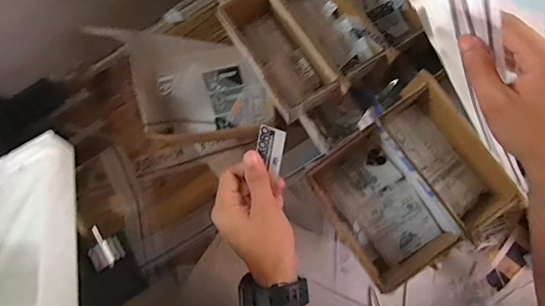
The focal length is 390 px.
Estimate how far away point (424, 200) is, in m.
0.416
